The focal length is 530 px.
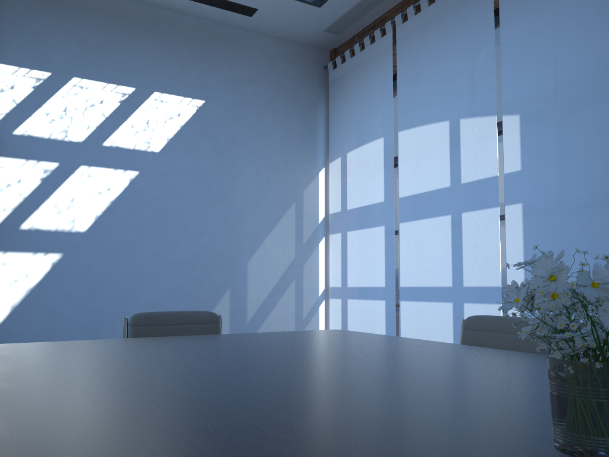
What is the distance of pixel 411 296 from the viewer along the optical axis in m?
4.96

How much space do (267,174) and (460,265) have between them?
2.56 m

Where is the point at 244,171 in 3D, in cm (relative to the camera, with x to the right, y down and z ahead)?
(-68, -87, 589)

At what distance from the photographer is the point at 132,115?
5.32 metres

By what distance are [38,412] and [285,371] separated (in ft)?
2.26

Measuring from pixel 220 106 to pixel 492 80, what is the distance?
291 cm

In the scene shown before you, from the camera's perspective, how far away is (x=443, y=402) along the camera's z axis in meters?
1.12

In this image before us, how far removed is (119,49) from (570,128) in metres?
4.23

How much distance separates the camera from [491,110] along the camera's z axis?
13.8 ft

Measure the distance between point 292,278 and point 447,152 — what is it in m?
2.36

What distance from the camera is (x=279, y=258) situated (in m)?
6.04

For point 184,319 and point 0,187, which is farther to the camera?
point 0,187

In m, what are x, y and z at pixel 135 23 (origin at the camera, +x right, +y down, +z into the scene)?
(-1.73, -2.31, 5.40)

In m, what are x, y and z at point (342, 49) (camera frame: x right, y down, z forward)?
(0.46, -2.42, 6.38)

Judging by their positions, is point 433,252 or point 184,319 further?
point 433,252

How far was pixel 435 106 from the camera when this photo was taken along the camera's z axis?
4774mm

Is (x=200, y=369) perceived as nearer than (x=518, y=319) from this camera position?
Yes

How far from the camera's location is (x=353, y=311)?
5.78 meters

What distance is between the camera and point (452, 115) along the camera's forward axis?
458 cm

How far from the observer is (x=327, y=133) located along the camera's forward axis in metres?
6.48

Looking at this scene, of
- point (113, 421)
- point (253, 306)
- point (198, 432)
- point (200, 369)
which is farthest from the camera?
point (253, 306)

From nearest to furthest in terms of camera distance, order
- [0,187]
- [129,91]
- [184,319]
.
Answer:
[184,319], [0,187], [129,91]

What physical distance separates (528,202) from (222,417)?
11.4 feet
